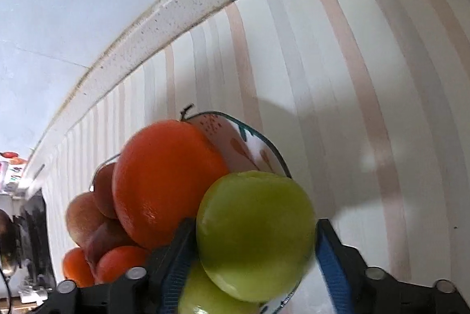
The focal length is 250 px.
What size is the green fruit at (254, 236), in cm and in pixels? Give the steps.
Real size ~ 4.9 cm
Endpoints: (196, 236), (314, 236)
Size in pixels = 314 - 196 = 118 px
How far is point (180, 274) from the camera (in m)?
0.083
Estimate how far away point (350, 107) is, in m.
0.145
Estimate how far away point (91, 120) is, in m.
0.326
